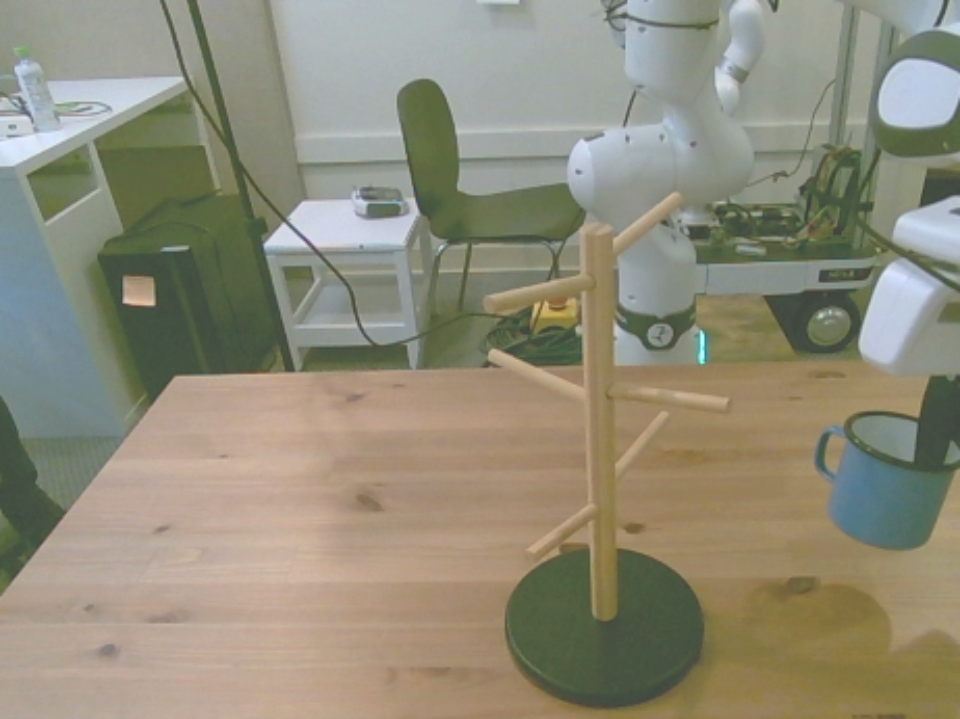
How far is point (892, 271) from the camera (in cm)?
54.7
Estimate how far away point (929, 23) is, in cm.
67.5
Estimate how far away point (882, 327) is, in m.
0.548
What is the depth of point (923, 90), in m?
0.553
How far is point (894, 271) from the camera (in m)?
0.546
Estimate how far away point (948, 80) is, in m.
0.537
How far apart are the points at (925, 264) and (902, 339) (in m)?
0.052
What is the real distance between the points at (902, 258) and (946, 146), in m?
0.083
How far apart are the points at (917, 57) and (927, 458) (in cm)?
29.0
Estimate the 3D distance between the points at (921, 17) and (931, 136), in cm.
20.0
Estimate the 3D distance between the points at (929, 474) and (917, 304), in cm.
16.4
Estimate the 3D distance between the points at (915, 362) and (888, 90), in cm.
20.2
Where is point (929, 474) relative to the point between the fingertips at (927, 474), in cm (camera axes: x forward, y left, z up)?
-1.3, 0.4, 0.1
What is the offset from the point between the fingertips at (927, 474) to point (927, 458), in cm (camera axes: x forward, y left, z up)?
-1.4, 0.7, 1.4
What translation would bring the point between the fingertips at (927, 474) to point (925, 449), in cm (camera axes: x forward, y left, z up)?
-1.4, 0.8, 2.0
